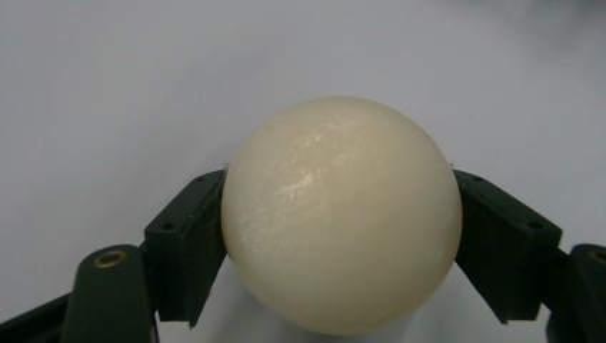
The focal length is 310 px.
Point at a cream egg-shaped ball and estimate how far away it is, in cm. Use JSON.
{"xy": [342, 203], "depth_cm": 7.1}
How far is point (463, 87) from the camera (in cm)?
15.0
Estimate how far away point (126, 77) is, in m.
0.156
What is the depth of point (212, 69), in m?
0.157
